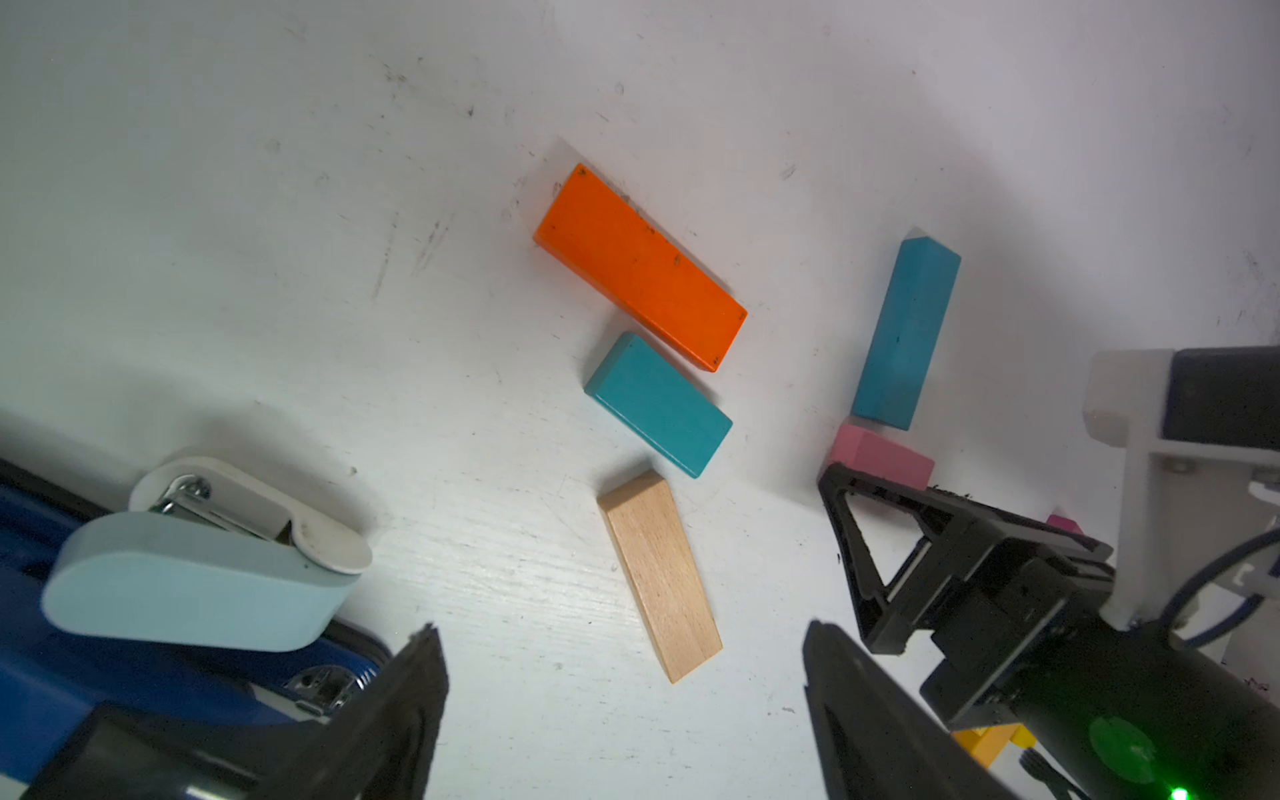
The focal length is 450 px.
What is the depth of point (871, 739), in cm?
7.4
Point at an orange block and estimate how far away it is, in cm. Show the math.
Position in the image: (593, 231)
Edge pixels: (555, 200), (734, 338)
Apparent size = √((734 − 555)² + (338 − 200)²) = 226 px
Actual size ≈ 8.8 cm
Distance from the camera = focal length × actual size / apparent size = 450 × 8.8 / 226 = 17.5 cm
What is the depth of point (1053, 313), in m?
0.292
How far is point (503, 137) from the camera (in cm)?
16.1
